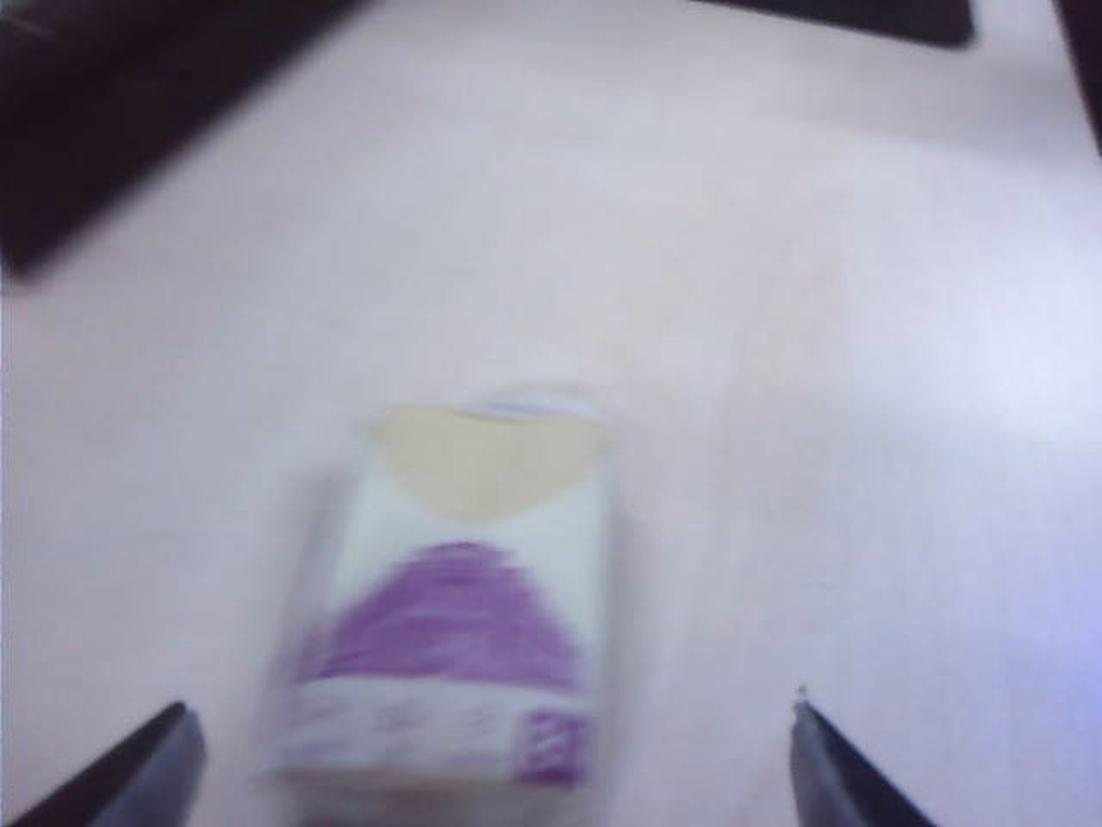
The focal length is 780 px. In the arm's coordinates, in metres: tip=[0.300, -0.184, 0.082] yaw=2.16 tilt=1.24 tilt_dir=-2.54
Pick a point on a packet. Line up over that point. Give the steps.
Packet: pixel (457, 595)
Spot straight below the gripper: (503, 800)
Gap right in the picture ≈ -0.011 m
Gap up in the picture ≈ 0.031 m
Picture right, in the arm's axes = (cos(yaw), sin(yaw)) = (cos(2.16), sin(2.16)) = (-0.556, 0.831)
Picture up, in the arm's axes = (-sin(yaw), cos(yaw)) = (-0.831, -0.556)
Move = gap right × picture right + gap up × picture up = -0.011 × (-0.556, 0.831) + 0.031 × (-0.831, -0.556) = (-0.020, -0.026) m
Target = tip + move = (0.300, -0.184) + (-0.020, -0.026) = (0.280, -0.210) m
Distance to move = √((-0.020)² + (-0.026)²) = 0.033 m
Lined up already (within 0.02 m)? 0.033 ≥ 0.02, so no
